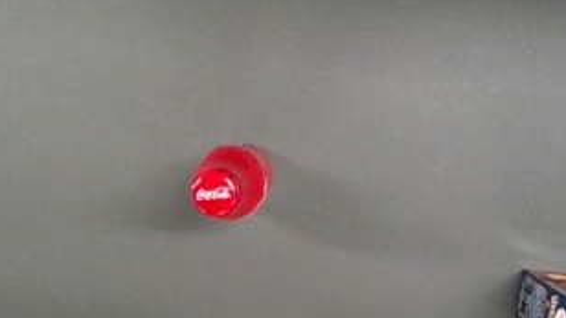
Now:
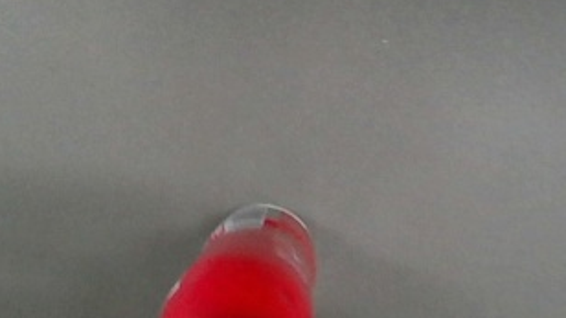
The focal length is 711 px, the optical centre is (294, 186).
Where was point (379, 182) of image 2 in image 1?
[307, 127]
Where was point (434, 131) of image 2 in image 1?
[337, 96]
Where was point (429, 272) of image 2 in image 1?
[338, 178]
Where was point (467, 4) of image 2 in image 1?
[351, 23]
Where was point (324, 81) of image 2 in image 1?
[272, 70]
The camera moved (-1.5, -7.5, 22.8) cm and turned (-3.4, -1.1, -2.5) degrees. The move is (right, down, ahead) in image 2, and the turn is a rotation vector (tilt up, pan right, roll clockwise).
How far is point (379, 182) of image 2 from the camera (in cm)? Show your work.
In image 1: (307, 127)
Lens distortion: small
Corrected for the turn = (307, 127) rotated by (3.4, 1.1, 2.5) degrees = (324, 85)
Disparity in y = 85 - 182 = -97 px
Pixels from centre = 85 - 186 = -101 px
Depth = (focal length * move down - pixels from centre * move ahead) / disparity = (711 * (-7.5) - (-101) * 22.8) / (-97) = (-5332.5 - (-2302.8)) / (-97) = -3029.7 / (-97) = 31.2 cm
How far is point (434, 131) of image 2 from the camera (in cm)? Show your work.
In image 1: (337, 96)
Lens distortion: small
Corrected for the turn = (337, 96) rotated by (3.4, 1.1, 2.5) degrees = (356, 55)
Disparity in x = 356 - 434 = -78 px
Pixels from centre = 356 - 294 = 62 px
Depth = (focal length * move right - pixels from centre * move ahead) / disparity = (711 * (-1.5) - 62 * 22.8) / (-78) = (-1066.5 - 1413.6) / (-78) = -2480.1 / (-78) = 31.8 cm
